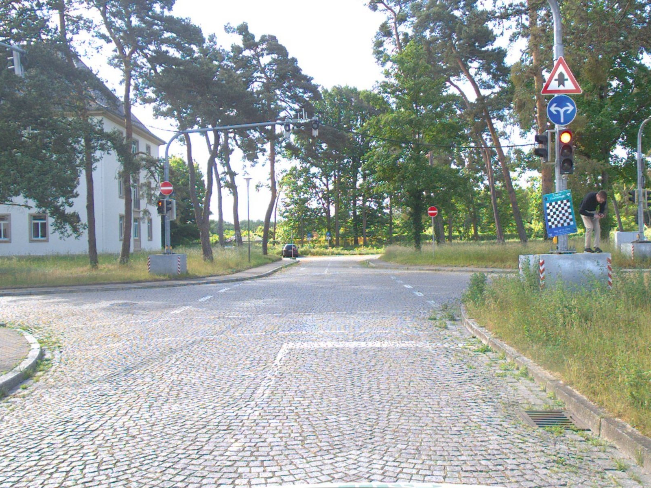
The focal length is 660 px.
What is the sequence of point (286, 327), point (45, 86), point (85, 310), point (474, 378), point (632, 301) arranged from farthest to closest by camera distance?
point (45, 86), point (85, 310), point (286, 327), point (632, 301), point (474, 378)

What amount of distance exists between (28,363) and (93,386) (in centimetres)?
208

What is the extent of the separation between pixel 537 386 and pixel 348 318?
20.2 feet

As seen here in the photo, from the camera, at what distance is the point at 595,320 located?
883 cm

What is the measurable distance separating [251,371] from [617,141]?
4189 cm

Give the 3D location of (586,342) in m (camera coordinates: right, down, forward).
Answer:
(3.17, 1.14, 7.85)

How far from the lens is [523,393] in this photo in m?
6.95

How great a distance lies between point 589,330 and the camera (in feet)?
26.7

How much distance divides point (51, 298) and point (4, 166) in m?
7.74

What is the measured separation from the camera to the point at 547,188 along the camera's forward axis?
3650cm

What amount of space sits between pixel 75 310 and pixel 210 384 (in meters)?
11.3

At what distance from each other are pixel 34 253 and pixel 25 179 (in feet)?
101

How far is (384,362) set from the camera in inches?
328

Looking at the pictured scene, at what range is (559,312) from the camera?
8.93 m

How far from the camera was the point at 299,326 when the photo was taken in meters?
11.9

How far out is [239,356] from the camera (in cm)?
893

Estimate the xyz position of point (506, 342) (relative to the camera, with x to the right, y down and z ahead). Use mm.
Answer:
(2559, 1330, 9187)

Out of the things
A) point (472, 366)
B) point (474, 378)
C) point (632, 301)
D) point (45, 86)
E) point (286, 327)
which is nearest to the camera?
point (474, 378)

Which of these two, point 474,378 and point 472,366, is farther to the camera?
point 472,366

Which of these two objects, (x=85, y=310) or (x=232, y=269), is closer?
(x=85, y=310)

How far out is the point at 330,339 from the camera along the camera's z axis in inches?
407

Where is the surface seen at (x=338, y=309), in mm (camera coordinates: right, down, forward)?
(287, 1397, 14764)
